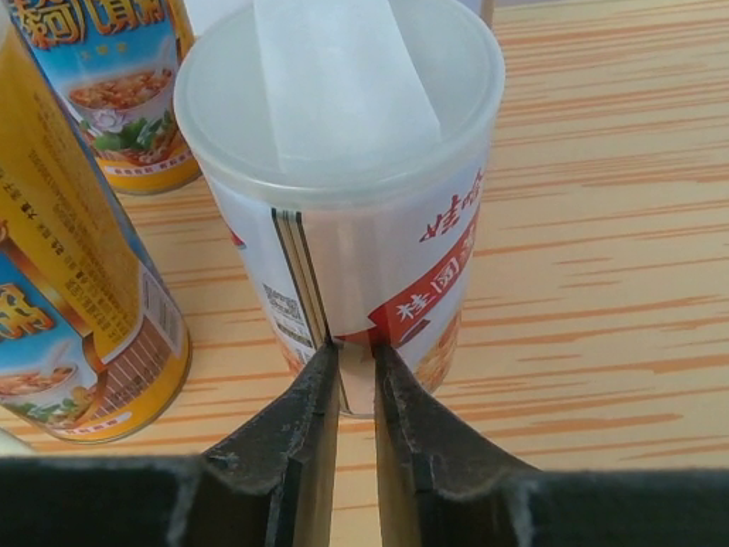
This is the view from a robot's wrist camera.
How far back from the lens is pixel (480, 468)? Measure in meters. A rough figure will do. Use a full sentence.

The range from the camera to pixel (480, 468) is 0.07 m.

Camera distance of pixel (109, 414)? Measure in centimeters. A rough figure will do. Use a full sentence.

Looking through the camera, pixel (109, 414) is about 18 cm away.

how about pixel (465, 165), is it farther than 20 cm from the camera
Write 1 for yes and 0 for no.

0

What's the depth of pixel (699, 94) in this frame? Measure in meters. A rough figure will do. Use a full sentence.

Pixel (699, 94) appears at a camera distance of 0.27 m.

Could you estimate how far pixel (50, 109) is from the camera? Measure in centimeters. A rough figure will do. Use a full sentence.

In this image, the depth of pixel (50, 109) is roughly 12 cm.

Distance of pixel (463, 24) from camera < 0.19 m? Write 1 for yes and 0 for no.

1

